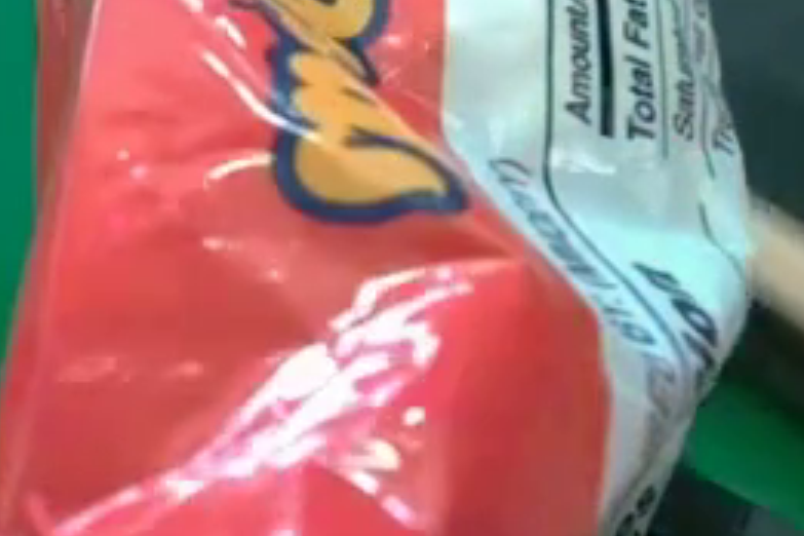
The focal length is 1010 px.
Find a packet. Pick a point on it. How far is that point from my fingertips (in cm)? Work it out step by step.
Where the fingertips would meet: at (367, 442), depth: about 10.9 cm
Packet: at (383, 297), depth: about 6.2 cm
Forward = object depth - fingertip depth = 6.2 - 10.9 = -4.7 cm
Right of the fingertips: about -0.4 cm
Down from the fingertips: about -1.7 cm
Total distance = sqrt(forward^2 + right^2 + down^2) = sqrt((-4.7)^2 + (-0.4)^2 + (-1.7)^2) = 5.0 cm
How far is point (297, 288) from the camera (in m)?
0.06
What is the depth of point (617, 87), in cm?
7.6
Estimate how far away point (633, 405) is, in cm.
6.5
